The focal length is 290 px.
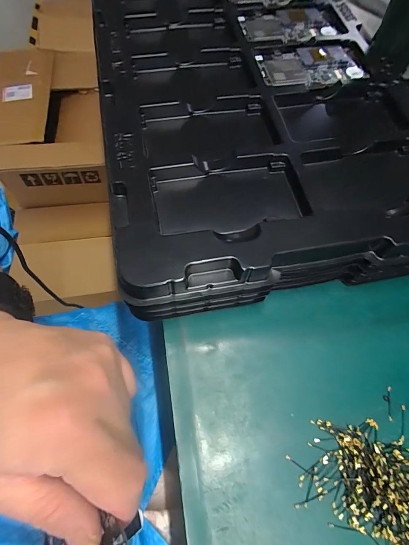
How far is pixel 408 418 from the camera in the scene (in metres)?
0.240

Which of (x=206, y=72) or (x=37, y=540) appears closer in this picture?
(x=37, y=540)

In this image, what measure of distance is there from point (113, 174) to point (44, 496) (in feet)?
0.732

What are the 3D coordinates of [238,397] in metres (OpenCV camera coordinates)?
(0.028, 0.105, 0.240)

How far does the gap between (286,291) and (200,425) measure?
0.144 metres

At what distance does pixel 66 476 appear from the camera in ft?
0.328

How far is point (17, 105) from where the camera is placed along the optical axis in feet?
2.570

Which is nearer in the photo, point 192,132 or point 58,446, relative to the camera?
point 58,446

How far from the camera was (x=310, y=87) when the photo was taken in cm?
32.5

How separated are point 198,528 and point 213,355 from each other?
4.70 inches

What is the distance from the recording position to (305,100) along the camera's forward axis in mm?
323

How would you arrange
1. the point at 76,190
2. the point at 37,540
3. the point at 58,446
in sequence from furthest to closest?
1. the point at 76,190
2. the point at 37,540
3. the point at 58,446

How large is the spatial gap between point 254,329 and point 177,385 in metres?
0.084

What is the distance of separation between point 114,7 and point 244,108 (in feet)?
0.745

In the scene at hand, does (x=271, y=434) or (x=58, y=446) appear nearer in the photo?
(x=58, y=446)

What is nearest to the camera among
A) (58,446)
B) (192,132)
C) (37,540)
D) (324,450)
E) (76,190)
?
(58,446)

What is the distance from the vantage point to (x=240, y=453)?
8.76 inches

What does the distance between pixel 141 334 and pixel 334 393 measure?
1.026ft

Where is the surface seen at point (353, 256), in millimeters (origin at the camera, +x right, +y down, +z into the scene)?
(130, -14, 251)

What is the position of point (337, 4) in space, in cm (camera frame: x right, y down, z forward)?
(18.3, -37.1, 39.6)

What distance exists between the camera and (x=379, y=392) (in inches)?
9.71

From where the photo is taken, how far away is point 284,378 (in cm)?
24.6

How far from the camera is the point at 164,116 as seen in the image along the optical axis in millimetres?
300
